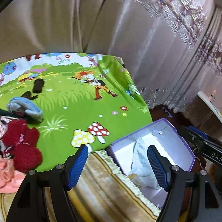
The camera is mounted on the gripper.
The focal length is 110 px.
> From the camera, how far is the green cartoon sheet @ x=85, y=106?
I'd say 354 millimeters.
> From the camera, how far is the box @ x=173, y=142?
I'd say 404 millimeters.
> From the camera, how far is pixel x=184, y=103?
I'd say 1477 millimeters.
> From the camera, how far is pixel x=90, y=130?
I'd say 291 millimeters.
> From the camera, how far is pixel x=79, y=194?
I'd say 114 millimeters.
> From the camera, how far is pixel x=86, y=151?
I'd say 109 millimeters.
